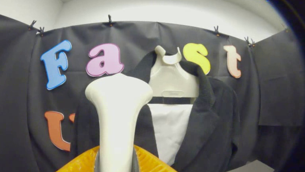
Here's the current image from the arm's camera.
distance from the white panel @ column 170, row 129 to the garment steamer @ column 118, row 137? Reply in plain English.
The distance is about 0.152 m.
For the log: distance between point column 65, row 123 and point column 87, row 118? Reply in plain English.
Best guess: 0.547 m.
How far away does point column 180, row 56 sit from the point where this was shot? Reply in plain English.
I'd estimate 0.287 m.
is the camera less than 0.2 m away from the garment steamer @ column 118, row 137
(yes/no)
Yes.
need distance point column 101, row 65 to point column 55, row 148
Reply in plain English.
That's roughly 0.679 m.
